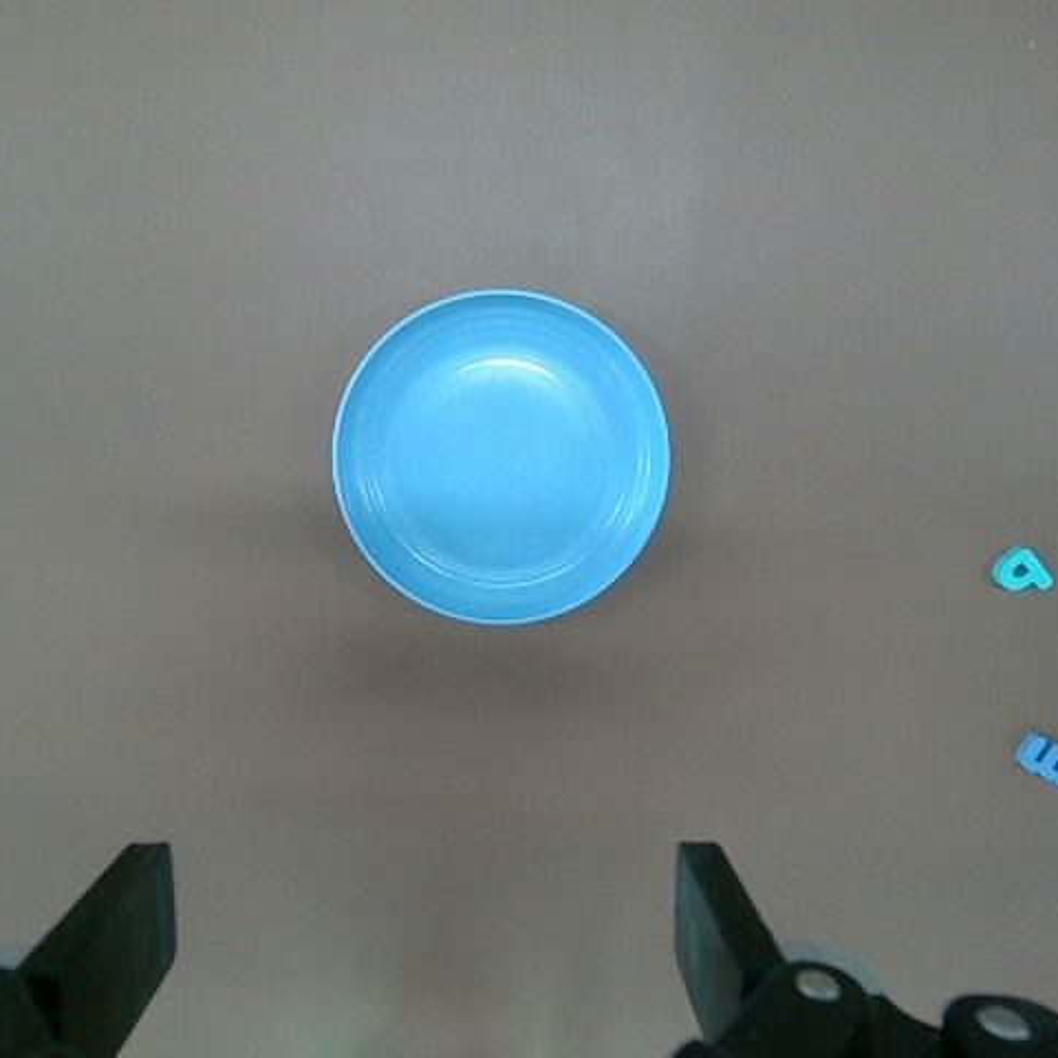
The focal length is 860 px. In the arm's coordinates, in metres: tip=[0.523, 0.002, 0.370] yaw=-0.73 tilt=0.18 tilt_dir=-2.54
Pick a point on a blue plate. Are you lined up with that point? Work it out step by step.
Blue plate: pixel (501, 457)
Going straight down, the gripper lands at: (488, 485)
Offset right in the picture ≈ 0.008 m
Offset up in the picture ≈ 0.018 m
Picture right, in the arm's axes = (cos(yaw), sin(yaw)) = (cos(-0.73), sin(-0.73)) = (0.745, -0.667)
Picture up, in the arm's axes = (-sin(yaw), cos(yaw)) = (0.667, 0.745)
Move = offset right × picture right + offset up × picture up = 0.008 × (0.745, -0.667) + 0.018 × (0.667, 0.745) = (0.018, 0.008) m
Goal = tip + move = (0.523, 0.002) + (0.018, 0.008) = (0.541, 0.010) m
Distance to move = √(0.018² + 0.008²) = 0.01970 m
Lined up (within 0.02 m)? 0.01970 < 0.02, so yes
